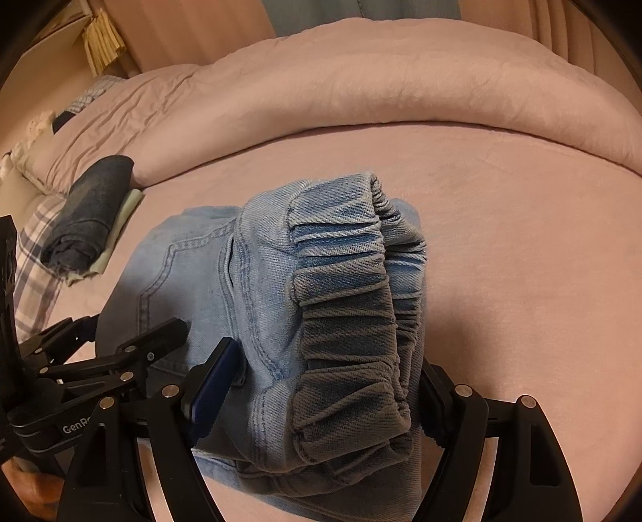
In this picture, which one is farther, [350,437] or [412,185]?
[412,185]

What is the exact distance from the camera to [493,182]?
0.185 meters

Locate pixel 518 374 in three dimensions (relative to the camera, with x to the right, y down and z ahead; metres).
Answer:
(0.123, 0.063, 0.109)

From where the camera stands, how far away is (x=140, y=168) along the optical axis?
1.122 ft

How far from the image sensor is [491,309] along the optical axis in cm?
13.7

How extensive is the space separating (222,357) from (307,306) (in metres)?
0.040

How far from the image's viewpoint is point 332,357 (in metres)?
0.077

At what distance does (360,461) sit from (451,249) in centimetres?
15.2

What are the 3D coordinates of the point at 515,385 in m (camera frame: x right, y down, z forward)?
(0.119, 0.068, 0.106)

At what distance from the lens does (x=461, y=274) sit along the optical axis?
154 mm

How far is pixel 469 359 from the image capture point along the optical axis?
127mm

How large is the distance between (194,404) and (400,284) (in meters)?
0.085

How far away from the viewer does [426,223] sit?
18.3 cm

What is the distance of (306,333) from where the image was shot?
0.082 metres

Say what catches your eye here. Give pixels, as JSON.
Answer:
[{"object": "jeans", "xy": [193, 257]}, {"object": "plaid cloth", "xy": [36, 257]}]

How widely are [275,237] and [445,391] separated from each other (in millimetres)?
83

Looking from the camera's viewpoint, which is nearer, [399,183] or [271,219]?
[271,219]

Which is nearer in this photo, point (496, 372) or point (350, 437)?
point (350, 437)
